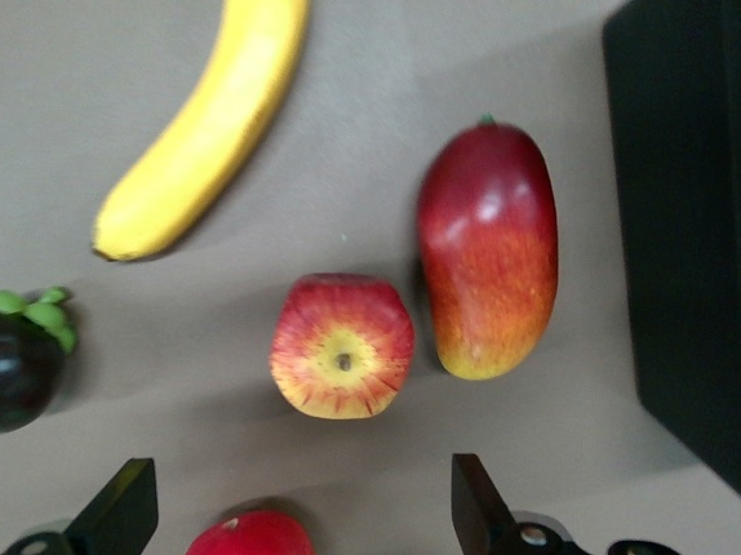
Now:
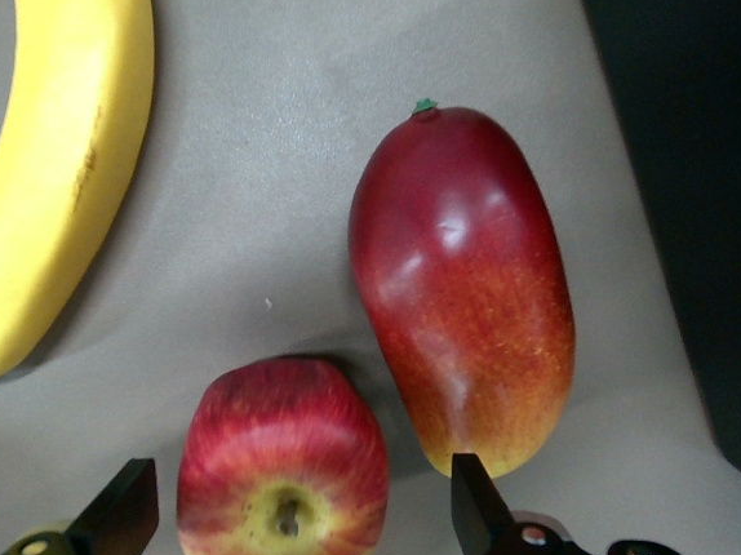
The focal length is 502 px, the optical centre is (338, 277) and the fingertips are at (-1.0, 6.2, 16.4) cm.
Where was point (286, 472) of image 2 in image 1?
[351, 324]
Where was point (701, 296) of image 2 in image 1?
[647, 279]
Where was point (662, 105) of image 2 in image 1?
[645, 147]
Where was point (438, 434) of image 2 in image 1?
[454, 340]
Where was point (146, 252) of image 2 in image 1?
[263, 185]
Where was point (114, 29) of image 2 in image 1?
[290, 29]
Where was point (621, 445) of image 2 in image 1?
[572, 384]
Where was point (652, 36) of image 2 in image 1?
[646, 100]
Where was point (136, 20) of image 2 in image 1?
[303, 25]
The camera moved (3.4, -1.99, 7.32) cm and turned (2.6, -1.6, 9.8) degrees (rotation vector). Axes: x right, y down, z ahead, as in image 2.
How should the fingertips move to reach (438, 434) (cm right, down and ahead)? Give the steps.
In image 1: (454, 340)
Lens distortion: small
With the camera's turn undone = (454, 340) rotated by (-2.6, 1.6, -9.8) degrees = (481, 342)
Parallax in y = 342 - 434 = -92 px
Pixels from centre = 342 - 277 = 65 px
Depth = (focal length · move down - pixels from centre · move ahead) / parallax = (502 · (-1.99) - 65 · 7.32) / (-92) = (-998.98 - 475.8) / (-92) = -1474.78 / (-92) = 16.0 cm
Right of the camera = (x - centre x) · depth / focal length = (438 - 338) · 16.0 / 502 = 3.2 cm
Down from the camera = (y - centre y) · depth / focal length = (434 - 277) · 16.0 / 502 = 5.0 cm
From the fingertips = (right, down, depth) - fingertips = (3.2, 5.0, 16.0) - (-1.0, 6.2, 16.4) = (4.2, -1.2, -0.4) cm
Between the fingers? maybe
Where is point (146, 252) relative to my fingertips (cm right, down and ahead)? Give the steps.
In image 1: (263, 185)
Lens distortion: small
With the camera's turn undone = (263, 185) rotated by (-2.6, 1.6, -9.8) degrees = (265, 221)
Parallax in x = 265 - 146 = 119 px
Pixels from centre = 265 - 338 = -73 px
Depth = (focal length · move right - pixels from centre · move ahead) / parallax = (502 · 3.4 - (-73) · 7.32) / 119 = (1706.8 - (-534.36)) / 119 = 2241.16 / 119 = 18.8 cm
Right of the camera = (x - centre x) · depth / focal length = (146 - 338) · 18.8 / 502 = -7.2 cm
Down from the camera = (y - centre y) · depth / focal length = (252 - 277) · 18.8 / 502 = -0.9 cm
From the fingertips = (right, down, depth) - fingertips = (-7.2, -0.9, 18.8) - (-1.0, 6.2, 16.4) = (-6.2, -7.1, 2.4) cm
Between the fingers? no
